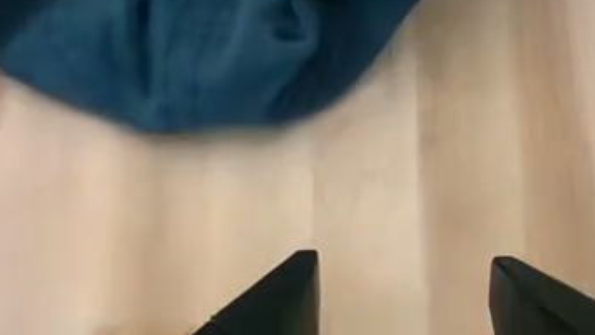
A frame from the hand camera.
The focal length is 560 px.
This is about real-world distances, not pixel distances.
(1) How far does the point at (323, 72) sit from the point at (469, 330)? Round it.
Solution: about 12 centimetres
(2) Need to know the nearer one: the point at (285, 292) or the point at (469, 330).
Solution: the point at (285, 292)
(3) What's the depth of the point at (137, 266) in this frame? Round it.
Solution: about 23 centimetres
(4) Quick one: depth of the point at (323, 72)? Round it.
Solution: about 24 centimetres
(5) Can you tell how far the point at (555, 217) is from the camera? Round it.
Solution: about 23 centimetres
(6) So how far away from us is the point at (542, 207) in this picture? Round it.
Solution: about 23 centimetres
